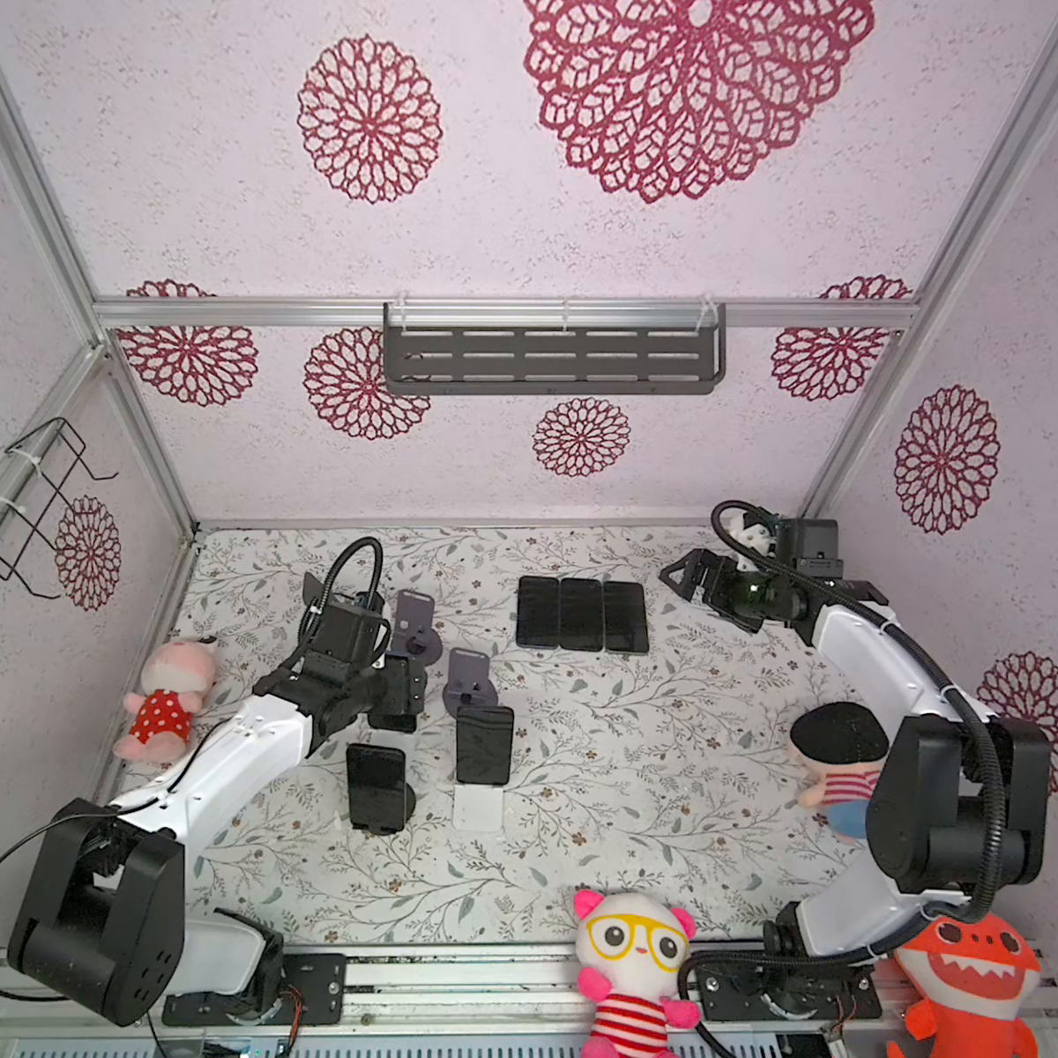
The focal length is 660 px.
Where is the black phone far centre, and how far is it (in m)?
(540, 600), 1.130 m
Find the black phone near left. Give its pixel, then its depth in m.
(378, 796), 0.973 m
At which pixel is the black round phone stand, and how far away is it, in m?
(409, 801), 0.901 m
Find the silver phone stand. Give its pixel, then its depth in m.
(406, 741), 0.947 m
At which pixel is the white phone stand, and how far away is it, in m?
(476, 808), 0.892 m
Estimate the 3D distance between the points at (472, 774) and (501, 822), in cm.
9.8
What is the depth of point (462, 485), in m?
1.228
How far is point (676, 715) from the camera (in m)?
0.989
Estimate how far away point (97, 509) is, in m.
0.998
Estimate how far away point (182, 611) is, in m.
1.119
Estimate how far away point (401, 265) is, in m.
0.915
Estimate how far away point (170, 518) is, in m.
1.232
